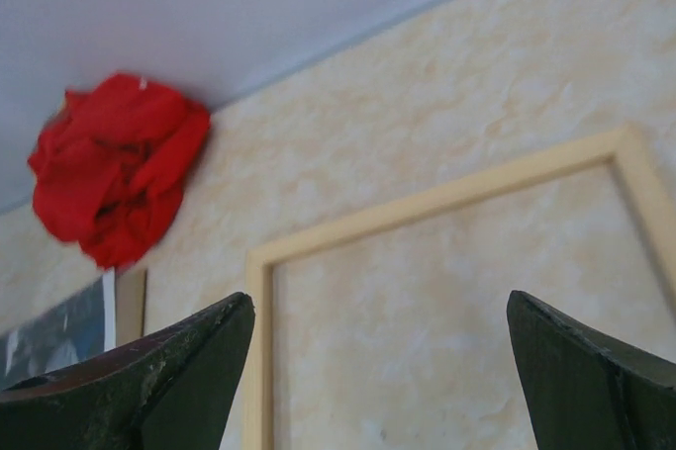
Exceeds 0.3 m in width: the red cloth? -> No.
